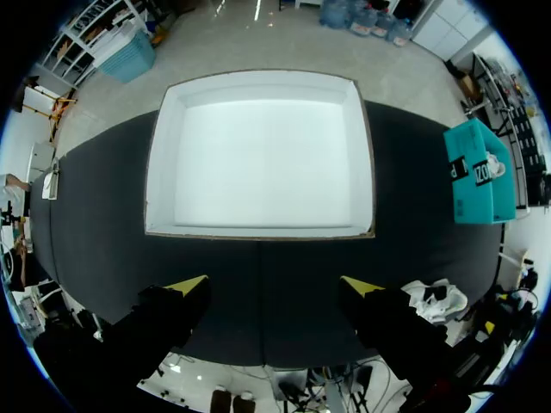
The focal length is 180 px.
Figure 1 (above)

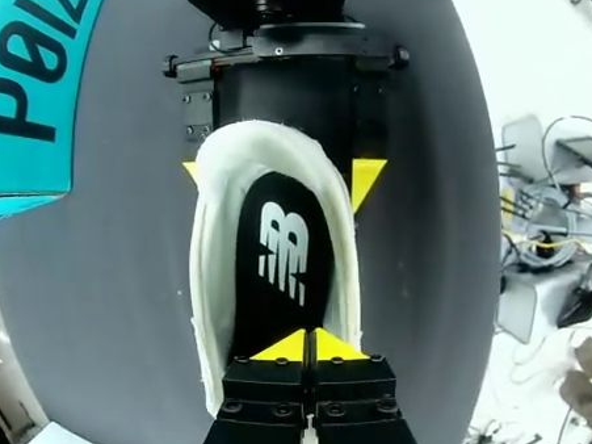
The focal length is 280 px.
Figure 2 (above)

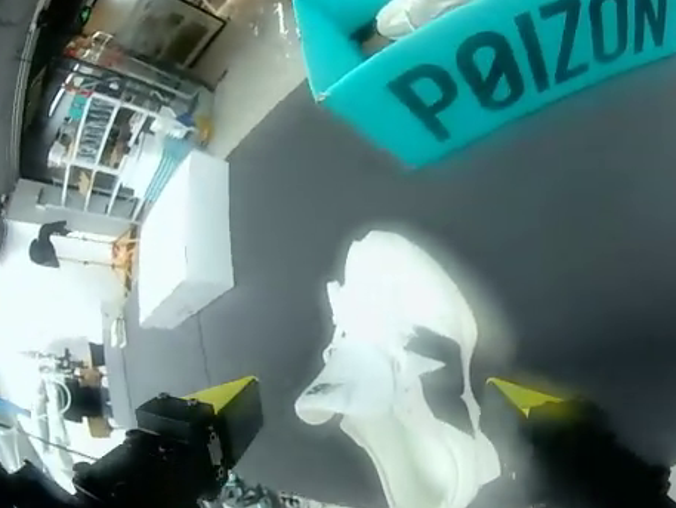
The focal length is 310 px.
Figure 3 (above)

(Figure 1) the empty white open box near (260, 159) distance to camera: 0.35 meters
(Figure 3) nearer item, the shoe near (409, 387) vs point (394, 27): The shoe near (409, 387)
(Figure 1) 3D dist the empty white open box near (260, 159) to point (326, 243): 0.21 meters
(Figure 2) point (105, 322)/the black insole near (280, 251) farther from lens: Point (105, 322)
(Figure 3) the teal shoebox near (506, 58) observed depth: 0.19 meters
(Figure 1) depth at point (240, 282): 0.35 meters
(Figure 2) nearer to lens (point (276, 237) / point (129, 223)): Point (276, 237)
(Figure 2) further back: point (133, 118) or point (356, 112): Point (133, 118)
